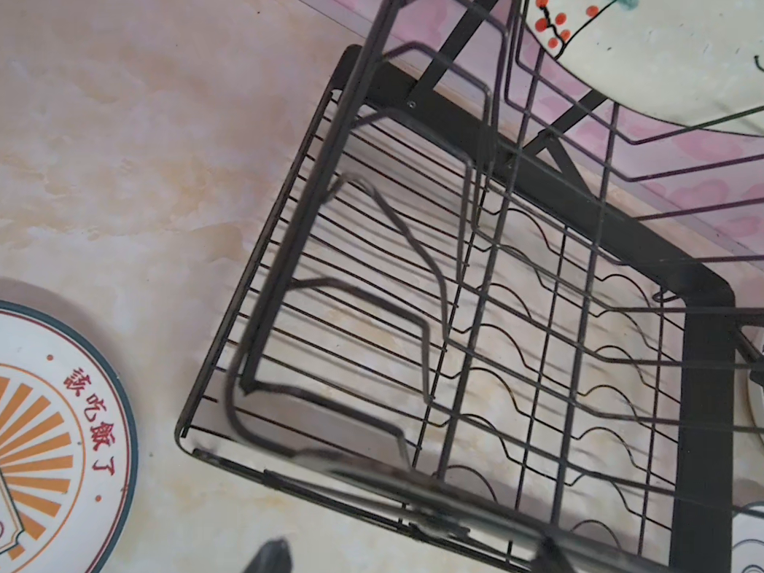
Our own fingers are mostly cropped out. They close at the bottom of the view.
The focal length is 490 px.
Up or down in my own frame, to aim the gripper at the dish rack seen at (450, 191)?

Down.

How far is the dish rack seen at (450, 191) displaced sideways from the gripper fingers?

3.9 centimeters right.

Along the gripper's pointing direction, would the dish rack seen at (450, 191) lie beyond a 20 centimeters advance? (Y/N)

Y.

